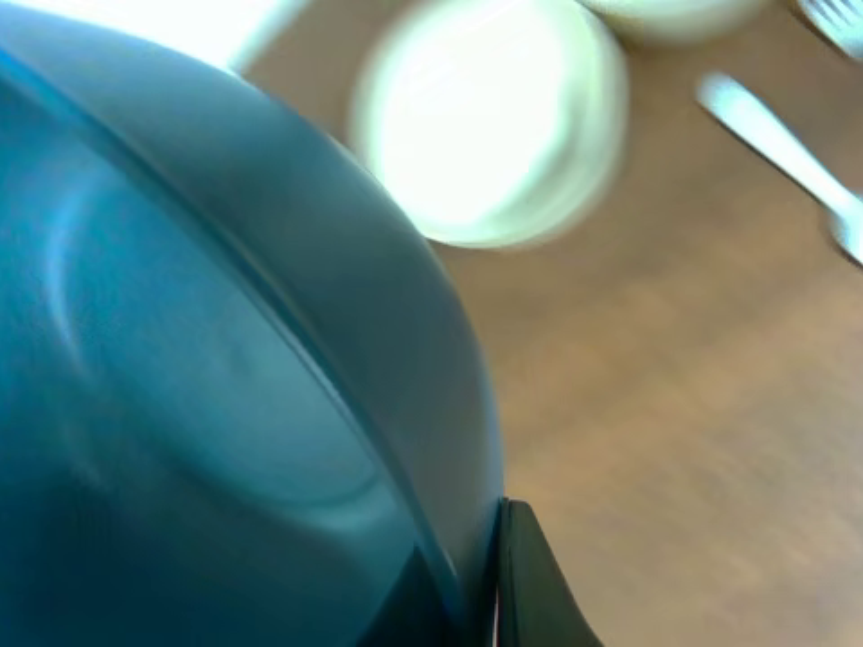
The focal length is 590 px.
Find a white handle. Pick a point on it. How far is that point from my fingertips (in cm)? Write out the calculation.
Where the fingertips would meet: at (464, 535), depth: about 9.5 cm
White handle: at (732, 105), depth: about 35.0 cm
Forward = object depth - fingertip depth = 35.0 - 9.5 = 25.5 cm
Right of the fingertips: about 16.1 cm
Down from the fingertips: about -16.5 cm
Distance = sqrt(forward^2 + right^2 + down^2) = sqrt(25.5^2 + 16.1^2 + (-16.5)^2) = 34.4 cm
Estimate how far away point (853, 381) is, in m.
0.308
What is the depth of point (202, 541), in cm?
13.9
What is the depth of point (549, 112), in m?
0.407
